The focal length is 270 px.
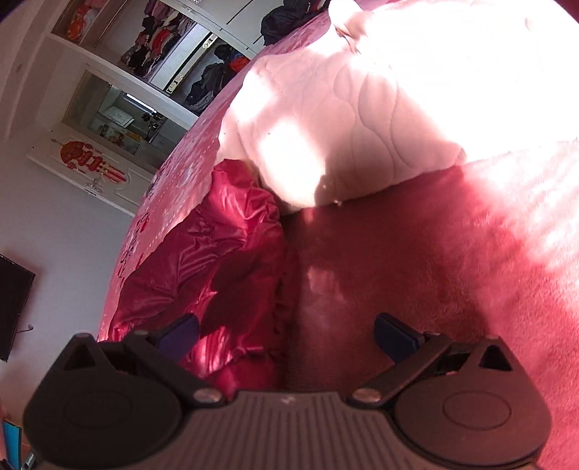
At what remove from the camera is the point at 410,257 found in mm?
133

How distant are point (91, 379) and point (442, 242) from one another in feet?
0.496

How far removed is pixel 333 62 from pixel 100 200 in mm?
2647

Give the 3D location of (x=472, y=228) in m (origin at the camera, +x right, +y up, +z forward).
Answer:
(0.088, 0.012, 0.110)

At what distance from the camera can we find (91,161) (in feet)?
6.906

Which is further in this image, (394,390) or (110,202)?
(110,202)

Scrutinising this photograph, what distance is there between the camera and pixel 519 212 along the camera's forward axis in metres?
0.091

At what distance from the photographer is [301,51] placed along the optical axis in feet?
0.889

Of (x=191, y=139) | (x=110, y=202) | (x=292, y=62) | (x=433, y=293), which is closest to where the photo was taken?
(x=433, y=293)

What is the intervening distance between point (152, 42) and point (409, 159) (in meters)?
2.549

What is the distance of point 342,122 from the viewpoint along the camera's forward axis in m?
0.171

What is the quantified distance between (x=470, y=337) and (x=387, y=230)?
0.079m

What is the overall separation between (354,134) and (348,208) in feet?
0.167

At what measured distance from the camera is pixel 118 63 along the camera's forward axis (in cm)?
153.1

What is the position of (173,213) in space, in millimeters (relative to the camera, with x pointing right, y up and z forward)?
(-244, 82, 529)

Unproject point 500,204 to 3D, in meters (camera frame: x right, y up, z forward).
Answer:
(0.102, 0.024, 0.101)

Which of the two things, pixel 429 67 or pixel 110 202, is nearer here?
pixel 429 67

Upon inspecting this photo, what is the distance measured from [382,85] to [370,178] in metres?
0.063

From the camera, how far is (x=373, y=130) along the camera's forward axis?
151 millimetres

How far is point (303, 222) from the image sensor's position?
0.212 metres

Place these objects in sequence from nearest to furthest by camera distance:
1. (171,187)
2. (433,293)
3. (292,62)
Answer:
(433,293), (292,62), (171,187)

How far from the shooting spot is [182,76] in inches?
70.38
